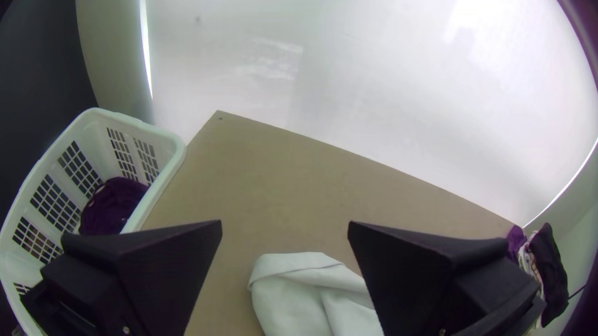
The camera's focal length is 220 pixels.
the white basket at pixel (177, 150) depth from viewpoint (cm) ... 36
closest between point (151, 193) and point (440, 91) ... point (151, 193)
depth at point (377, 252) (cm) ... 8
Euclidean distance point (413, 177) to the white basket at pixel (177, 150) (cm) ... 52
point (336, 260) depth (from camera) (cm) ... 28
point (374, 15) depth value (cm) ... 33
